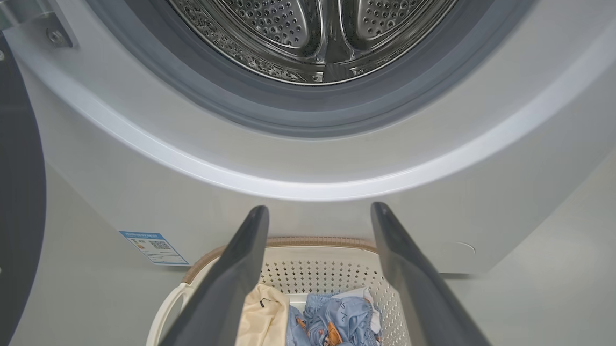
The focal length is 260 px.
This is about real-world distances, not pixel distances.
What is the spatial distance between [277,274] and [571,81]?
1.287 feet

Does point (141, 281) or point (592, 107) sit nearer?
point (592, 107)

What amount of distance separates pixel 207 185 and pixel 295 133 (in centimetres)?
11.9

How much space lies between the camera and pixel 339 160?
28.8 centimetres

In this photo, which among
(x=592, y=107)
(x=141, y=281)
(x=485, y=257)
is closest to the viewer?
(x=592, y=107)

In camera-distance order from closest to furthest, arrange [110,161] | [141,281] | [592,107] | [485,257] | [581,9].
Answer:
[581,9] < [592,107] < [110,161] < [485,257] < [141,281]

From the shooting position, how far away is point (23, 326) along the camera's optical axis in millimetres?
418

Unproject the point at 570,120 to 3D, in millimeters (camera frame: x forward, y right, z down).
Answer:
(216, 225, -45)

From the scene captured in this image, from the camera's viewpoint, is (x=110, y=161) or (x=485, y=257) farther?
(x=485, y=257)

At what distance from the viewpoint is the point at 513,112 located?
0.232 metres

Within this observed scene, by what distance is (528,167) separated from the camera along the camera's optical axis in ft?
0.836

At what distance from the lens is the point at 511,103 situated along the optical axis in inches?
8.96

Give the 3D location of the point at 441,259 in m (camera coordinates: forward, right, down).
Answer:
(0.394, 0.203, 0.132)

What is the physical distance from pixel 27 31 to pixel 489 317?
0.652 meters

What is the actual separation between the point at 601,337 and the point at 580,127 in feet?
1.309

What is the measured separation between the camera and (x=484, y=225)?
1.061ft

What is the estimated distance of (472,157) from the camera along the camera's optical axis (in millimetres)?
256

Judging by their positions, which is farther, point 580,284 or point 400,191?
point 580,284

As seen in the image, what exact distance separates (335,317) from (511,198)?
259 millimetres

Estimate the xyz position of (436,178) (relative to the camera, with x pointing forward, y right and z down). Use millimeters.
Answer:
(274, 134, 6)

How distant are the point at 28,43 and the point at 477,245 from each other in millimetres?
532

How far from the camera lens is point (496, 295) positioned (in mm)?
427

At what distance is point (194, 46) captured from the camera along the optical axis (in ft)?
0.775
